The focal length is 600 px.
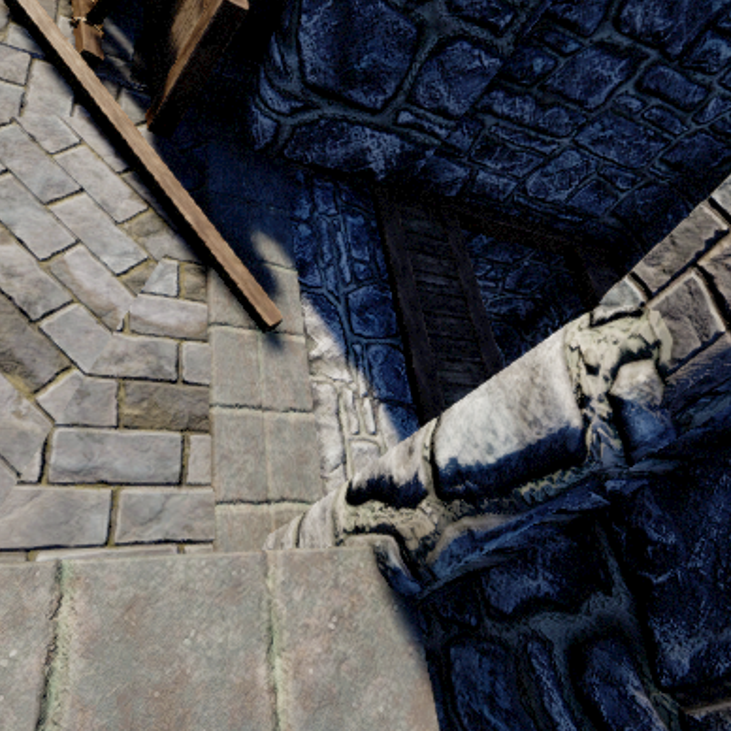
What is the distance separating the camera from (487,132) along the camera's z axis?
15.8 ft

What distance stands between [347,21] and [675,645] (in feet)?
11.9

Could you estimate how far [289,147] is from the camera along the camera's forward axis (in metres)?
4.47

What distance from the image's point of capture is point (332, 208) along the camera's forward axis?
4.70m

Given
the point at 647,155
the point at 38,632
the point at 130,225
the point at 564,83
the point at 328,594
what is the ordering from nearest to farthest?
the point at 38,632
the point at 328,594
the point at 130,225
the point at 564,83
the point at 647,155

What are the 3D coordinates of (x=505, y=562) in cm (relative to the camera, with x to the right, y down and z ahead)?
(47, 65, 208)

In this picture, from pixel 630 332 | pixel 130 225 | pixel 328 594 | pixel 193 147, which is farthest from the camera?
pixel 193 147

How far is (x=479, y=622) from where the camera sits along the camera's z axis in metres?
2.17

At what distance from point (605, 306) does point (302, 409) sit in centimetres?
234

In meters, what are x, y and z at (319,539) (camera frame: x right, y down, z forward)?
(-0.20, 0.72, 2.60)

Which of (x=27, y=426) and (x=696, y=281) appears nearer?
(x=696, y=281)

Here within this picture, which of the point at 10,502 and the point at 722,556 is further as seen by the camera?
the point at 10,502

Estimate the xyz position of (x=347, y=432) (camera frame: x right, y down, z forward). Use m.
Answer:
(-0.11, 0.40, 3.78)

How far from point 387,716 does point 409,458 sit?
798 millimetres

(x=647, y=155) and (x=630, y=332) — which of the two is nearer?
(x=630, y=332)

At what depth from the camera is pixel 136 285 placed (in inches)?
137

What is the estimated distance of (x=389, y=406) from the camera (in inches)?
159

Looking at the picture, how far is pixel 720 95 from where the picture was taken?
484 cm

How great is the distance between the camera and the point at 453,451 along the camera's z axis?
1883mm

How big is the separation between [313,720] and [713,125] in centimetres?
555

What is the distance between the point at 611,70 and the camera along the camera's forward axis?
14.6 ft

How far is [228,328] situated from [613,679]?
264 cm

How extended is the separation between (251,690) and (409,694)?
0.54 meters
